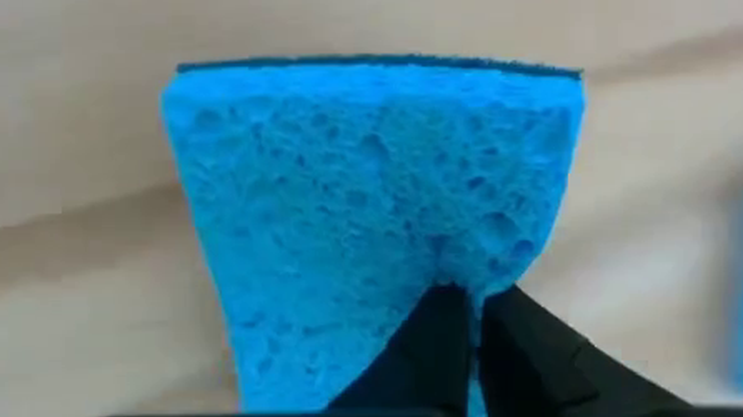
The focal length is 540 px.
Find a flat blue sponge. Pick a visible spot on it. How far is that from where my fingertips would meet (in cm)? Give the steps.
Where the fingertips would meet: pixel (462, 293), depth: about 11.0 cm
Flat blue sponge: pixel (373, 179), depth: about 8.6 cm
Forward = object depth - fingertip depth = 8.6 - 11.0 = -2.4 cm
Right of the fingertips: about -1.6 cm
Down from the fingertips: about -2.2 cm
Total distance = sqrt(forward^2 + right^2 + down^2) = sqrt((-2.4)^2 + (-1.6)^2 + (-2.2)^2) = 3.6 cm
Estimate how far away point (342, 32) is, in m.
0.117
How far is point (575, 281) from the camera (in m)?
0.176
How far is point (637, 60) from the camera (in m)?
0.159
